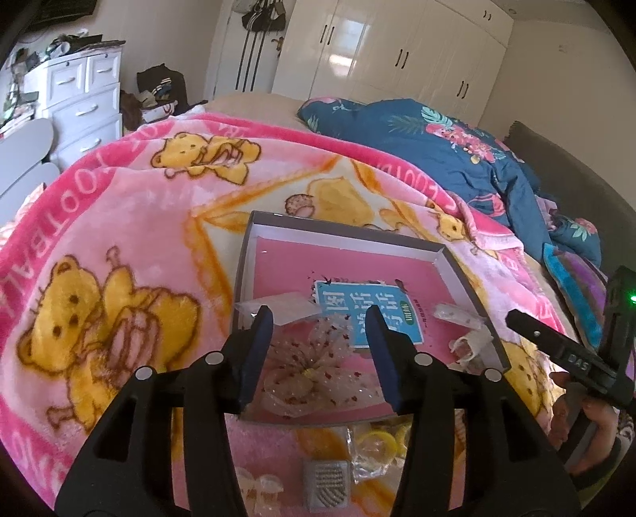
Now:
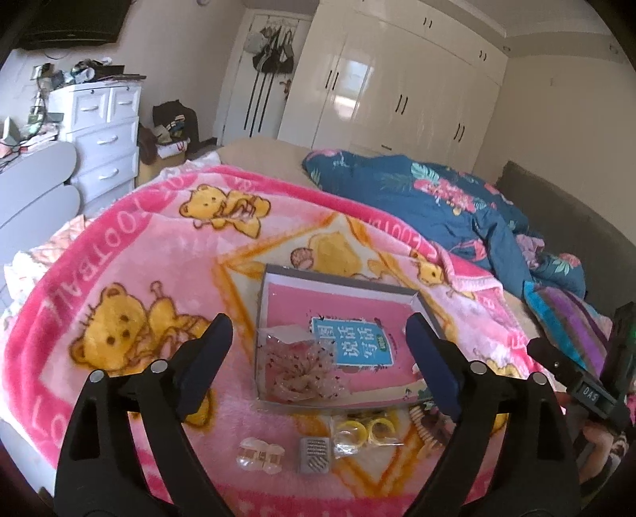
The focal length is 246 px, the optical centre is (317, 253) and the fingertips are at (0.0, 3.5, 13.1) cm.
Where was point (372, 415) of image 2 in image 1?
[404, 421]
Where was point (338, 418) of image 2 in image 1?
[357, 429]
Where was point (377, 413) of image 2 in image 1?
[409, 416]
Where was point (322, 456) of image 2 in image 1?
[338, 489]
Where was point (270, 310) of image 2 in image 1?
[258, 273]
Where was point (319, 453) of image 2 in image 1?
[333, 484]
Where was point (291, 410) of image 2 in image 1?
[289, 427]
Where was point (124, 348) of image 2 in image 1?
[71, 341]
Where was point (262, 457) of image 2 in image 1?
[252, 495]
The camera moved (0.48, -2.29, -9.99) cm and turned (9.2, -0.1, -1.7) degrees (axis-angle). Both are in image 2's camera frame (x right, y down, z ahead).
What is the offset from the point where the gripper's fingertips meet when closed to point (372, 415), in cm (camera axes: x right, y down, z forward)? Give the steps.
Same point in image 1: (404, 421)
Lens distortion: noticeable, but triangulation still works here
Without the rotation = (404, 421) rotated by (-9.2, 0.1, 1.7) degrees = (410, 490)
Shift in y = 490 − 415 = 75 px
Pixels from centre = 490 − 253 = 237 px
Depth = (focal length × move down − pixels from centre × move ahead) / shift = (246 × (-2.29) − 237 × (-9.99)) / 75 = (-563.34 − (-2367.63)) / 75 = 1804.29 / 75 = 24.1 cm
Right of the camera ≈ 6.5 cm
Down from the camera ≈ 19.4 cm
From the fingertips = (right, down, depth) − fingertips = (6.5, 19.4, 24.1) − (0.0, 3.5, 13.1) = (6.5, 15.9, 11.0) cm
Is that point where the fingertips would close? no
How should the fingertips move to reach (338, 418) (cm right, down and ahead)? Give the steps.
Same point in image 1: (357, 429)
Lens distortion: noticeable, but triangulation still works here
Without the rotation = (357, 429) rotated by (-9.2, 0.1, 1.7) degrees = (357, 499)
Shift in y = 499 − 418 = 81 px
Pixels from centre = 499 − 253 = 246 px
Depth = (focal length × move down − pixels from centre × move ahead) / shift = (246 × (-2.29) − 246 × (-9.99)) / 81 = (-563.34 − (-2457.54)) / 81 = 1894.2 / 81 = 23.4 cm
Right of the camera ≈ 2.3 cm
Down from the camera ≈ 18.9 cm
From the fingertips = (right, down, depth) − fingertips = (2.3, 18.9, 23.4) − (0.0, 3.5, 13.1) = (2.3, 15.4, 10.3) cm
Is that point where the fingertips would close? no
